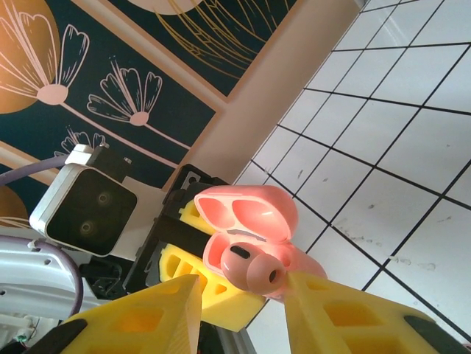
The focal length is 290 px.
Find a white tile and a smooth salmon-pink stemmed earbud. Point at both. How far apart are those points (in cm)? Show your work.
White tile: at (430, 151), depth ≈ 34.5 cm
Smooth salmon-pink stemmed earbud: at (251, 269), depth ≈ 9.4 cm
Offset across the image ≈ 23.8 cm
Depth offset = 34.5 - 9.4 = 25.1 cm
Straight-line distance = sqrt(offset across the image^2 + depth offset^2) = sqrt(23.8^2 + 25.1^2) = 34.6 cm
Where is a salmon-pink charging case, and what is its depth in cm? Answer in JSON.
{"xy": [257, 215], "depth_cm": 11.7}
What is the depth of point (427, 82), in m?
0.400
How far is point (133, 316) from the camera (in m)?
0.070
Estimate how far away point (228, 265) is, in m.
0.098
